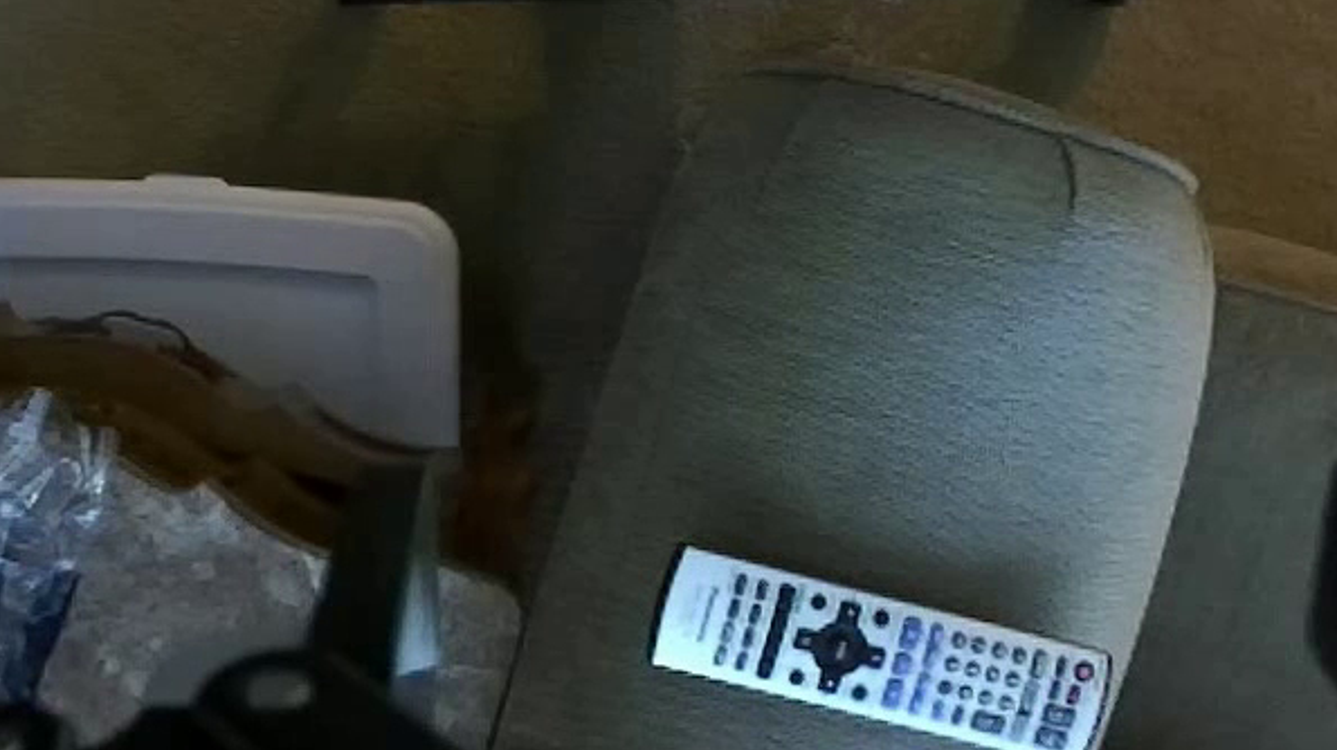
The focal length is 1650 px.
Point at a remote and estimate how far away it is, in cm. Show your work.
Location: (920, 668)
Opposite edges: (664, 604), (1100, 714)
Span in the image = √((1100 − 664)² + (714 − 604)²) = 450 px
Physical span ≈ 19.7 cm
Depth = focal length × physical span / span in the image = 1650 × 19.7 / 450 = 72.2 cm
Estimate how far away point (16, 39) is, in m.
1.414
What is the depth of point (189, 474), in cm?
87.1
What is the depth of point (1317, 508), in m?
1.006
